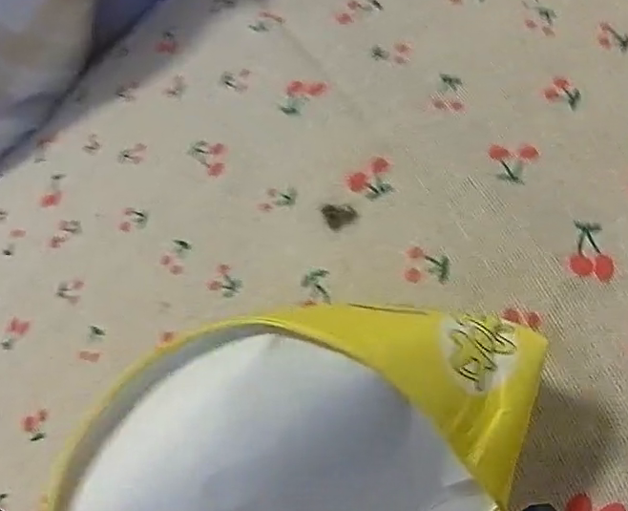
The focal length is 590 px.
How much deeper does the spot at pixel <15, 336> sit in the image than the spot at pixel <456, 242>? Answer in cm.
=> 6.8 cm
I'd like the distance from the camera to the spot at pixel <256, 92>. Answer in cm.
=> 21.5 cm
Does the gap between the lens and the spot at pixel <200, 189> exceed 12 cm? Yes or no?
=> Yes
